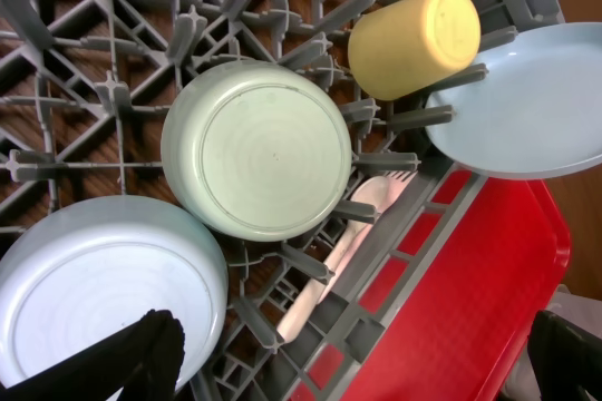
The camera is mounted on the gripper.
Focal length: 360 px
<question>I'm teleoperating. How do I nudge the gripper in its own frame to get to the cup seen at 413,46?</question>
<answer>right 40 mm, then up 59 mm, then forward 201 mm</answer>
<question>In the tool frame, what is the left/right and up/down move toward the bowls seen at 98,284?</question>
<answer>left 119 mm, then down 36 mm</answer>
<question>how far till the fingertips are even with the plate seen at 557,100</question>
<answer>244 mm</answer>
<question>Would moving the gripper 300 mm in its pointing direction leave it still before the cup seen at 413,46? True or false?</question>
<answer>false</answer>
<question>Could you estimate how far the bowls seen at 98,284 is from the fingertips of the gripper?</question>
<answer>139 mm</answer>
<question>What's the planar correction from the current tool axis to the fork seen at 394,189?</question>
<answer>right 34 mm, then down 62 mm</answer>
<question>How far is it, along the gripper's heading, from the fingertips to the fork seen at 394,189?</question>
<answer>228 mm</answer>
